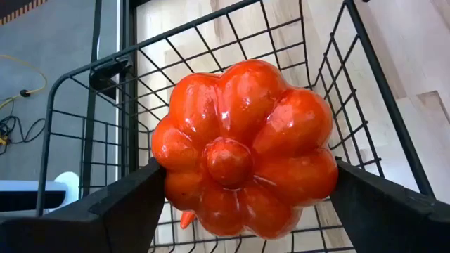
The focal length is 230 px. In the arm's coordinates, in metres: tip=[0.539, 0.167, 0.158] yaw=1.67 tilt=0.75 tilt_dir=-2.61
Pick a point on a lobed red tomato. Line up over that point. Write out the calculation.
Lobed red tomato: at (245, 144)
Where the gripper would land: (248, 168)
Error right in the image ≈ 0.007 m
Error up in the image ≈ 0.005 m
Image right, in the arm's axes = (cos(yaw), sin(yaw)) = (cos(1.67), sin(1.67)) = (-0.099, 0.995)
Image up, in the arm's axes = (-sin(yaw), cos(yaw)) = (-0.995, -0.099)
Move = error right * image right + error up * image up = 0.007 * (-0.099, 0.995) + 0.005 * (-0.995, -0.099) = (-0.006, 0.006) m
Target = tip + move = (0.539, 0.167) + (-0.006, 0.006) = (0.533, 0.173) m
Distance to move = sqrt((-0.006)^2 + 0.006^2) = 0.008 m
Lined up already (within 0.02 m)? 0.008 < 0.02, so yes
